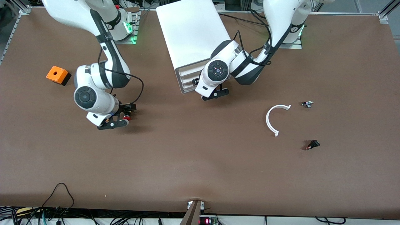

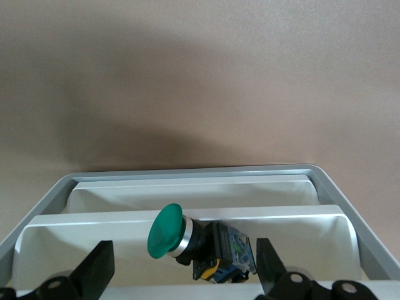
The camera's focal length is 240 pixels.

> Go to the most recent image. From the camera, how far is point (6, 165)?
0.275 m.
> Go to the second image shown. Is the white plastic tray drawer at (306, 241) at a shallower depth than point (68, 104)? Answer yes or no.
Yes.
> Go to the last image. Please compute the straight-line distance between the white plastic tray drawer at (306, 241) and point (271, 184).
0.068 m.
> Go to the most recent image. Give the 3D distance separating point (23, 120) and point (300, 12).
0.280 m.
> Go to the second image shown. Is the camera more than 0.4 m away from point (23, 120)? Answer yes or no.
No.
